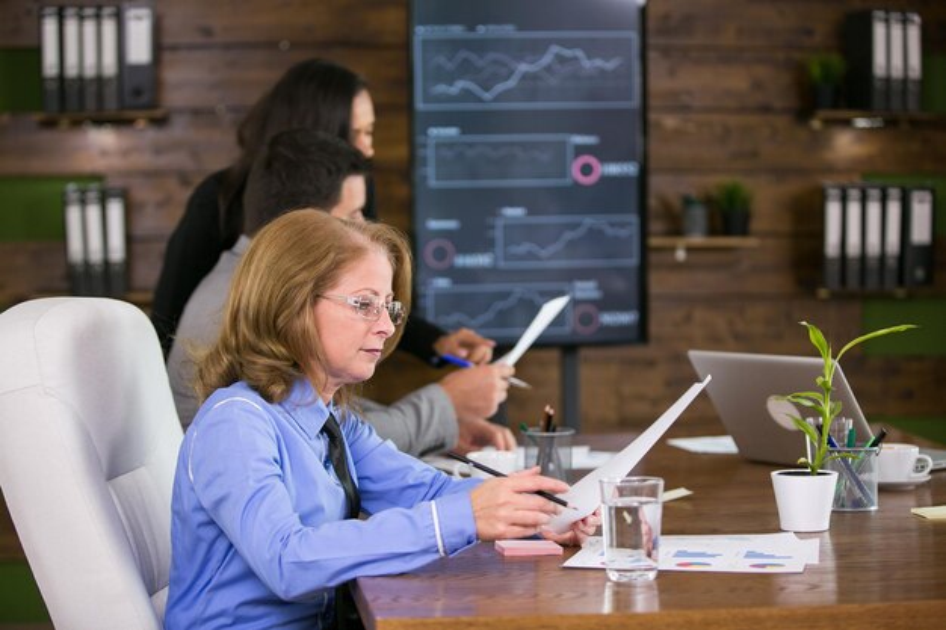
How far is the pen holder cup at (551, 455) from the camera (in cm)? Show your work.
Endpoints: (559, 427), (559, 480)
True span: about 8.2 cm
Span in the image = 480 - 427 = 53 px
Focal length: about 1430 px
Depth = focal length * true span / span in the image = 1430 * 8.2 / 53 = 221.2 cm
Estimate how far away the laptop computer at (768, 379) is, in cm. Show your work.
Endpoints: (687, 353), (872, 434)
True span: about 34.7 cm
Span in the image = sqrt((872 - 687)^2 + (434 - 353)^2) = 202 px
Depth = focal length * true span / span in the image = 1430 * 34.7 / 202 = 245.6 cm
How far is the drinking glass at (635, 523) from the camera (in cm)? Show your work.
Endpoints: (632, 476), (632, 582)
True span: about 11.4 cm
Span in the image = 582 - 476 = 106 px
Depth = focal length * true span / span in the image = 1430 * 11.4 / 106 = 153.8 cm
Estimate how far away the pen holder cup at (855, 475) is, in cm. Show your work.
Endpoints: (852, 447), (852, 511)
True span: about 9.0 cm
Span in the image = 511 - 447 = 64 px
Depth = focal length * true span / span in the image = 1430 * 9.0 / 64 = 201.1 cm
